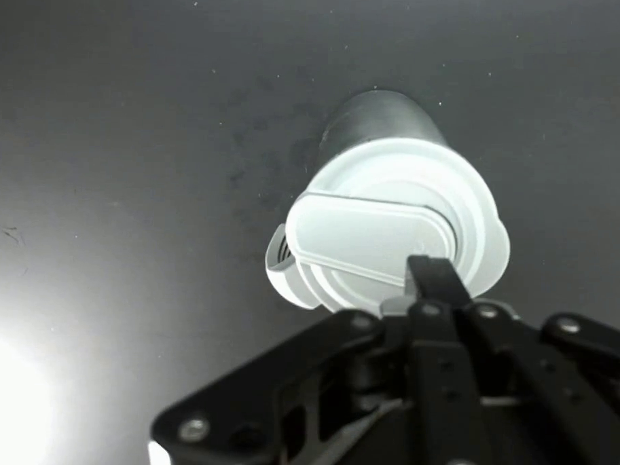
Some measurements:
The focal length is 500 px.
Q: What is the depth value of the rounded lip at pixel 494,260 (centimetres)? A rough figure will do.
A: about 19 cm
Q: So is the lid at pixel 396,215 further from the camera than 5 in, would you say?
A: yes
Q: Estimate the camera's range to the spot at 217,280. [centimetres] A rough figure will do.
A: about 50 cm
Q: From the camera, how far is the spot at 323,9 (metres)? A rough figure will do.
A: about 0.40 m
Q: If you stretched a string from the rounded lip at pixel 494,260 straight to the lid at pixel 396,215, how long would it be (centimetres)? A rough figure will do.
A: about 4 cm
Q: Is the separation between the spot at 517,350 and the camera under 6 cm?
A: no
